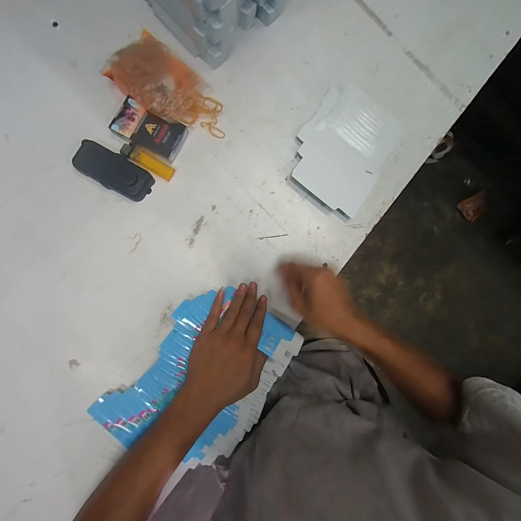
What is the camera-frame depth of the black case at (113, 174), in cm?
34.5
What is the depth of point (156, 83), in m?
0.333
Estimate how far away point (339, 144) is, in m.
0.400
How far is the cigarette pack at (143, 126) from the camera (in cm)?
35.4
